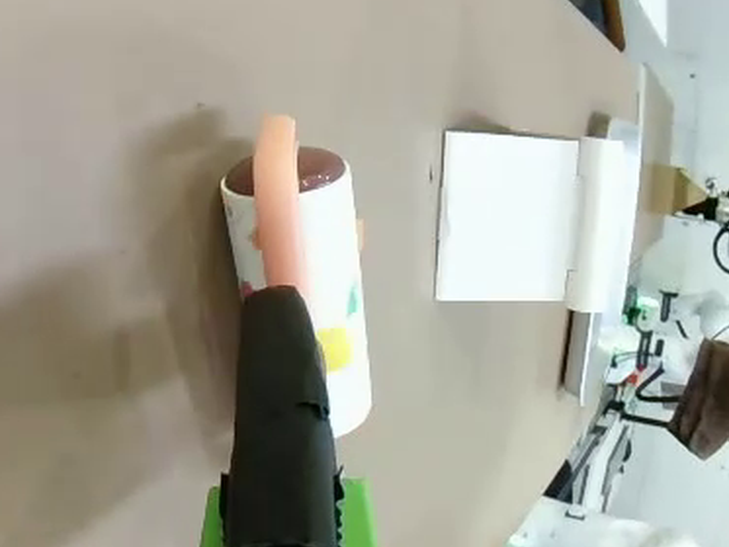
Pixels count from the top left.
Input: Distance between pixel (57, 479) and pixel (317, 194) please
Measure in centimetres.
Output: 12 centimetres
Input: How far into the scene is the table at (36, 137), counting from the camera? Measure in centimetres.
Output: 17 centimetres
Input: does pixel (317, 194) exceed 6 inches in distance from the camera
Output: yes
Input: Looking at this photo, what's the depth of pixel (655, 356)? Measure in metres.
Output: 2.21 metres
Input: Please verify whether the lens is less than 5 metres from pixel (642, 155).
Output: yes
